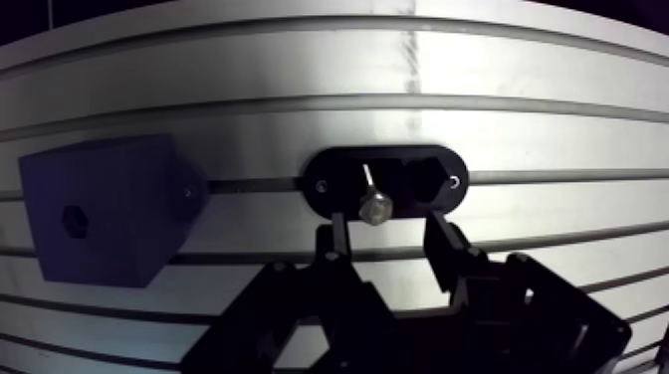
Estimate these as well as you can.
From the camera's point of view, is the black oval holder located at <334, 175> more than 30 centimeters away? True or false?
false
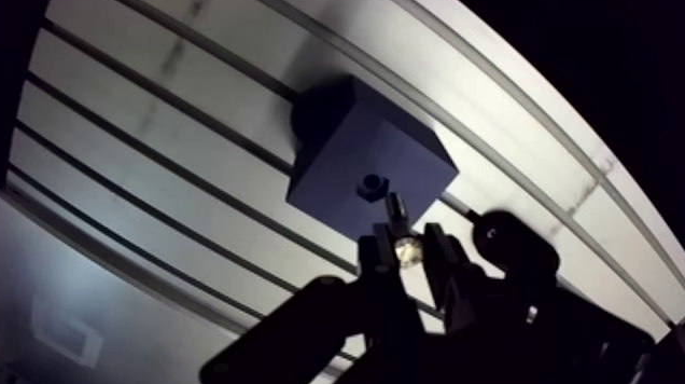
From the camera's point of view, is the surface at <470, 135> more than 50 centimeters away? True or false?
false
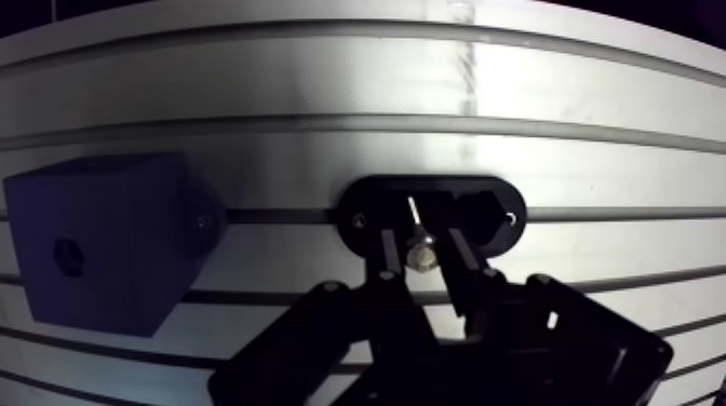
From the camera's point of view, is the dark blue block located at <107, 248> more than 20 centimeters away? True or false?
false
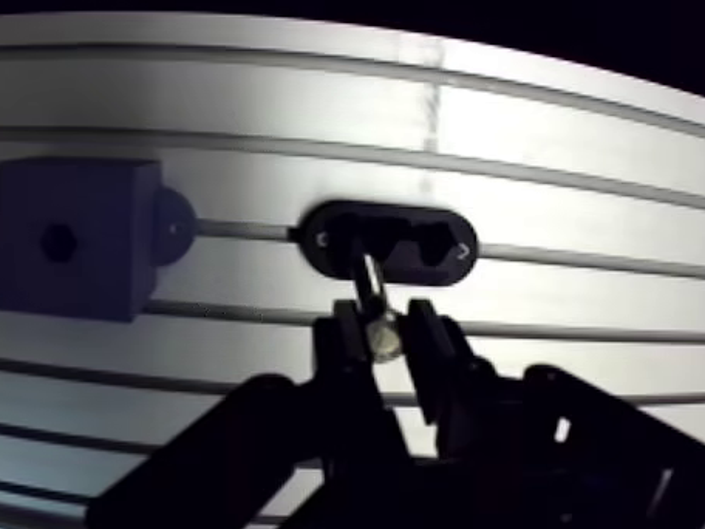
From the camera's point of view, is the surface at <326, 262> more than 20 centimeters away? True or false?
true
